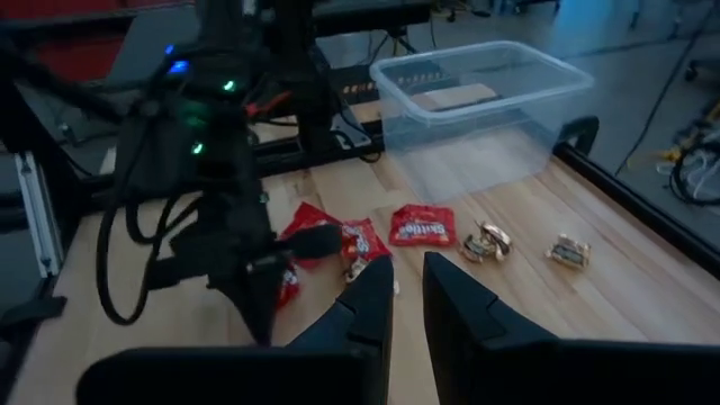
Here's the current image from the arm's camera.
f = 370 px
Would a 0.2 m slot accommodate the red candy packet at (423, 224) widthwise? Answer yes or no. Answer: Yes.
Camera distance of the red candy packet at (423, 224), in meters? Answer: About 0.471 m.
